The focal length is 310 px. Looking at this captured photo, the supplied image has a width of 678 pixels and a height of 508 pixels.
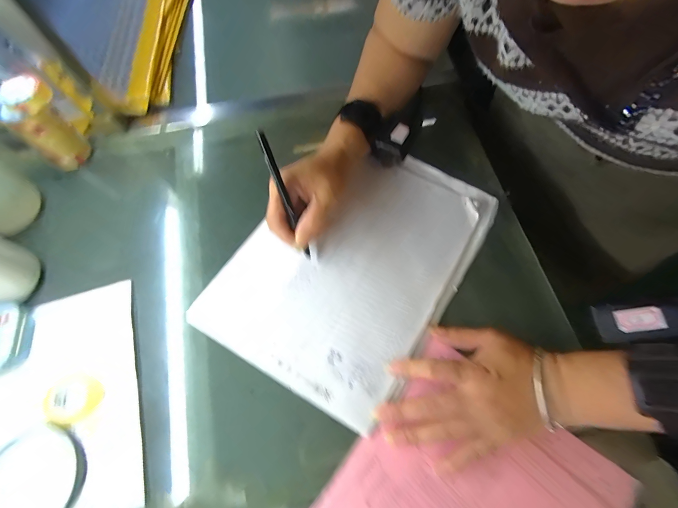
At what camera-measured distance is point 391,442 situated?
284mm

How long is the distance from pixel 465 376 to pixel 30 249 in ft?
1.585

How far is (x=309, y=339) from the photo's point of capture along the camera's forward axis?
320 millimetres

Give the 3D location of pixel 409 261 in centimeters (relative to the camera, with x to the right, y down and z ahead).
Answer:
(7.9, 0.9, 34.9)

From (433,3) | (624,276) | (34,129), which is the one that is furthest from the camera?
(624,276)

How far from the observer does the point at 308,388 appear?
0.302 meters

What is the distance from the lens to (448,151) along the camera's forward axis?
42.8 centimetres

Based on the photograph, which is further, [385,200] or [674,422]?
[385,200]

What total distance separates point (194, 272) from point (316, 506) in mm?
350

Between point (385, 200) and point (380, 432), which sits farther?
point (385, 200)

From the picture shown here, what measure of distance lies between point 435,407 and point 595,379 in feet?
0.420

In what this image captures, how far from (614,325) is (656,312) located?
0.026m

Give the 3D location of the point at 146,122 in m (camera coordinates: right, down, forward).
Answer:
(-0.274, -0.188, 0.457)

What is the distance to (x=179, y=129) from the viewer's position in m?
0.459

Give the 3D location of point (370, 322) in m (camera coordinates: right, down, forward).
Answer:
(0.033, 0.071, 0.325)

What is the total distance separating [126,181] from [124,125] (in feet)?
0.276

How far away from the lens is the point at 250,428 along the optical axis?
1.019 ft

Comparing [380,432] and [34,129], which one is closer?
[380,432]

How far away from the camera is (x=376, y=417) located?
29.1 cm

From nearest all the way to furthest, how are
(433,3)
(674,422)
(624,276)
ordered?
(674,422) → (433,3) → (624,276)

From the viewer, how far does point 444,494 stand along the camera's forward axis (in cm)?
26.8

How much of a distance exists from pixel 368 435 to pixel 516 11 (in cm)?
33.8

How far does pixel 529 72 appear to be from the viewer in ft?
0.759
